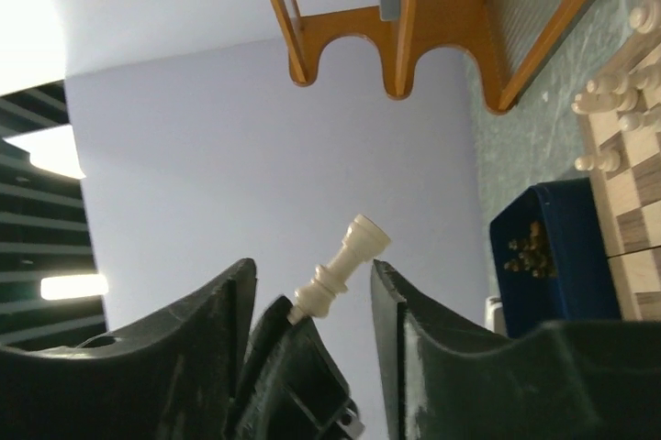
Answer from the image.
Relative to the end effector, the small cream turned chessman near column 366, row 240 falls on the right.
The gap between the jaw tips and the navy tray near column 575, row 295 is about 29 centimetres.
The axial distance from the jaws to the small cream turned chessman near column 366, row 240 is 2 centimetres.
